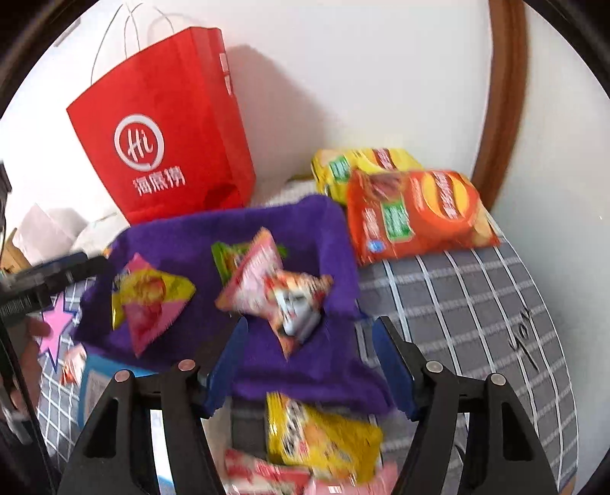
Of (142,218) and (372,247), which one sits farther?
(142,218)

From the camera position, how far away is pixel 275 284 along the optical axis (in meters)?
0.179

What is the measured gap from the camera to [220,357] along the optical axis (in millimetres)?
77

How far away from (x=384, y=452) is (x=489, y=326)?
0.161 metres

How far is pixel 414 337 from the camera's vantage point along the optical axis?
0.190 meters

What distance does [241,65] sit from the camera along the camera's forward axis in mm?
249

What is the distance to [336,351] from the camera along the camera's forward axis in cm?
16.3

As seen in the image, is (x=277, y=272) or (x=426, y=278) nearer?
(x=277, y=272)

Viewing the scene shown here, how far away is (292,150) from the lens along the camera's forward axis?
1.213 feet

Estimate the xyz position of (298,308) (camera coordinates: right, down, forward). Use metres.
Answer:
(-0.008, 0.037, 0.175)

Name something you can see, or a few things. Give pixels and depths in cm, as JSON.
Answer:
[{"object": "pink-and-yellow packet", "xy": [149, 301], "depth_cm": 19.6}, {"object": "orange chip bag", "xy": [416, 213], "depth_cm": 23.2}, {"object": "pink panda packet", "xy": [275, 289], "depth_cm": 17.7}, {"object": "purple towel-lined basket", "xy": [305, 225], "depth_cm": 26.6}, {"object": "red paper bag", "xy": [160, 145], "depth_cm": 21.9}, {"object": "green packet", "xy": [229, 259], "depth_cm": 20.1}]

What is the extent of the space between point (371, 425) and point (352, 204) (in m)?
0.221

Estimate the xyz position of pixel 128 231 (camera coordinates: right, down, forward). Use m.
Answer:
(-0.286, -0.044, 0.287)

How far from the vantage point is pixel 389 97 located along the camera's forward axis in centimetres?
30.0

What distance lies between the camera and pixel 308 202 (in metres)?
0.273

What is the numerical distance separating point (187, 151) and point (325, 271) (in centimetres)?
21.6

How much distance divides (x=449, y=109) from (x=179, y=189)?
18.44 inches

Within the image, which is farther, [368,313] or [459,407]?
[368,313]
